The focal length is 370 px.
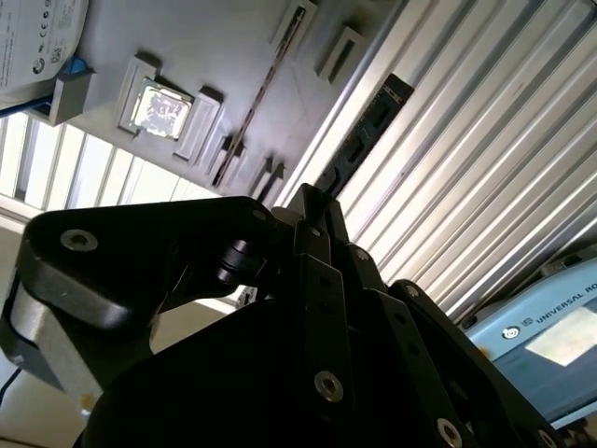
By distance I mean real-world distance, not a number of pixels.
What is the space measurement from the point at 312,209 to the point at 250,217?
0.121 ft

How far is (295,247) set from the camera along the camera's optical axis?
10.5cm

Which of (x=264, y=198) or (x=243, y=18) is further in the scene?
(x=264, y=198)

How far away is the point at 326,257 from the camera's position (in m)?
0.107

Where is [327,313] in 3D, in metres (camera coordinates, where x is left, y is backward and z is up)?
(-0.007, -0.081, -0.020)

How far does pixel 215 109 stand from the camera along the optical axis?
26.1cm

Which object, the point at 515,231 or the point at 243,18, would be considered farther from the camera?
the point at 515,231

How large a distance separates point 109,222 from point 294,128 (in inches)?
8.44

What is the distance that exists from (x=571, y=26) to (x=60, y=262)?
0.324 m

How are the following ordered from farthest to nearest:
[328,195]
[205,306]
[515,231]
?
[205,306] → [515,231] → [328,195]

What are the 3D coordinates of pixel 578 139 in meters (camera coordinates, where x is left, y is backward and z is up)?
(-0.223, -0.289, 0.066)

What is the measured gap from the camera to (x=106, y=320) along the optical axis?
6.7cm

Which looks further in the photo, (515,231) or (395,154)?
(515,231)

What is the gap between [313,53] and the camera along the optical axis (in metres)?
0.251

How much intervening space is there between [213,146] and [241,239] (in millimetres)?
197

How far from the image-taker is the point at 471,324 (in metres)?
0.363

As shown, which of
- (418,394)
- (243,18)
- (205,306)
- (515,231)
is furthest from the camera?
(205,306)

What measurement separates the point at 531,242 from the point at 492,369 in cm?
29.9

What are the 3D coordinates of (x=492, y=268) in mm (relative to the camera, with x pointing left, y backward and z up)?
(-191, -359, -44)

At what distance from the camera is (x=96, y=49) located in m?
0.247

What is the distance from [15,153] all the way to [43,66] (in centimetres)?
11.4

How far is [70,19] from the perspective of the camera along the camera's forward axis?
0.218 m

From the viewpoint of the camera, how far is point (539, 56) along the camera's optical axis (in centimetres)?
25.8
